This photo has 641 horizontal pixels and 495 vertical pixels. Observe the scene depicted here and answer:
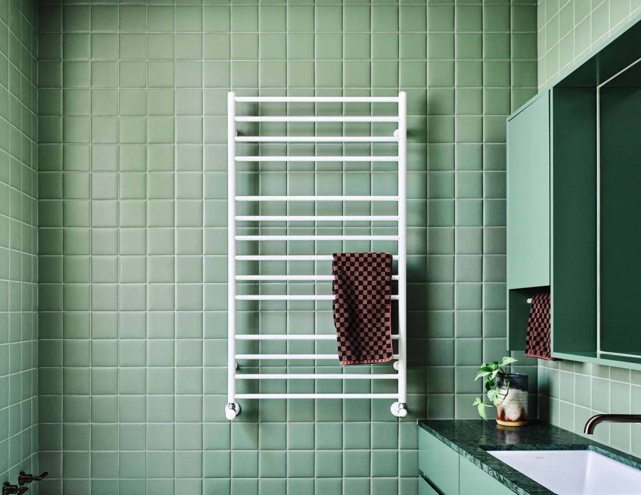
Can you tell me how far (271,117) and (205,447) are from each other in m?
1.29

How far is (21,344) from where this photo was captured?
7.65 feet

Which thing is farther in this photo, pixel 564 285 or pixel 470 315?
pixel 470 315

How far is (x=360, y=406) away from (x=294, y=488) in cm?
41

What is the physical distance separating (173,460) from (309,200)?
44.6 inches

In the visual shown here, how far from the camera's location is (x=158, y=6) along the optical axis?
2.62m

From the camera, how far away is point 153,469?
2452 mm

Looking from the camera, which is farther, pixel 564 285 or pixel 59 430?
pixel 59 430

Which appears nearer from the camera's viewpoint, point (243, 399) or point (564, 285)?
point (564, 285)

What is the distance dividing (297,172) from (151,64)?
0.71 metres

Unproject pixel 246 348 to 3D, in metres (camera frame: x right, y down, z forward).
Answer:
(-0.29, 0.39, 2.50)

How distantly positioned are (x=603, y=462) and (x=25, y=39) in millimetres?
2471

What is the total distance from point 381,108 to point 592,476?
5.02ft

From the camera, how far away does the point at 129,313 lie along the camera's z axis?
2.51m

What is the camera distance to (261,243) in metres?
2.54

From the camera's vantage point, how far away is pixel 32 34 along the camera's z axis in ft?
8.40

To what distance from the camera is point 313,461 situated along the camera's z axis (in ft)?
8.08

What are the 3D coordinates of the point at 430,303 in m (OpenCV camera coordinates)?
(0.43, 0.22, 2.54)

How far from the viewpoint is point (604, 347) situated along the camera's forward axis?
75.6 inches

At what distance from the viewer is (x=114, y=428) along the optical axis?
2.47 metres

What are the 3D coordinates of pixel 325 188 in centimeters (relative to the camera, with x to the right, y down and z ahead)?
(2, -23, 256)
